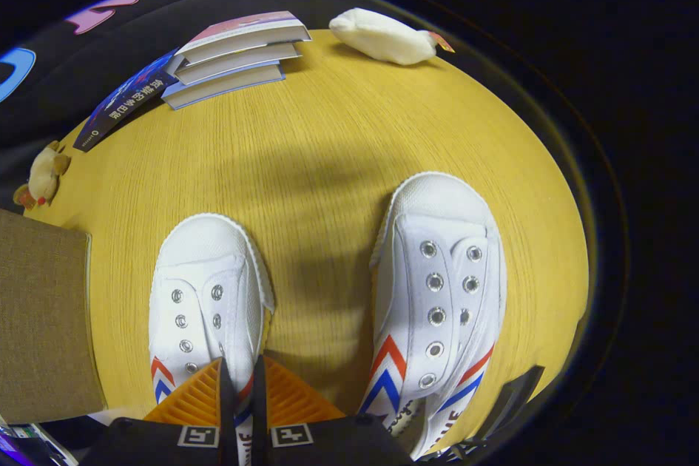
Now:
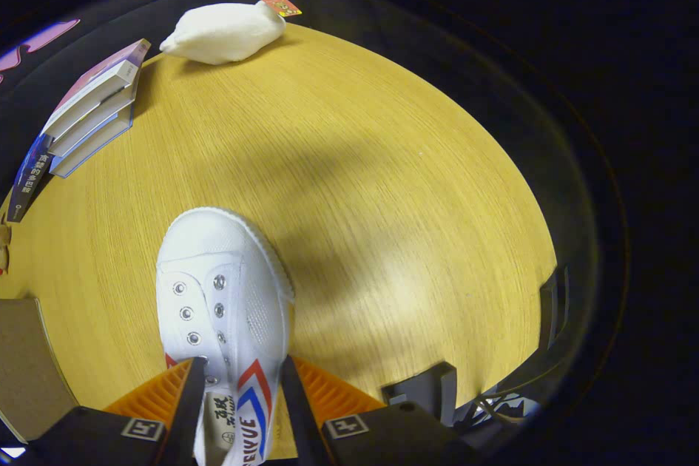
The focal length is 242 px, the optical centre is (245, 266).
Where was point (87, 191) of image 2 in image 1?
[217, 125]
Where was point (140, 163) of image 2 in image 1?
[309, 112]
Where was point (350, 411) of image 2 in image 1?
on the gripper
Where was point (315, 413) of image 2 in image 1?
on the gripper
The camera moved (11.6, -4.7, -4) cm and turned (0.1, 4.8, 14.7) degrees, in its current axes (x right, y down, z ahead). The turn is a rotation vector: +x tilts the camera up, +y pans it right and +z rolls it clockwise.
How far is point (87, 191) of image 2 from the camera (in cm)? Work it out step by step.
In image 1: (217, 125)
Lens distortion: too large to triangulate
Depth by eye ≈ 25.6 cm
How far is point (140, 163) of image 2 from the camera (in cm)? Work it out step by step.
In image 1: (309, 112)
Lens distortion: too large to triangulate
Depth by eye ≈ 22.4 cm
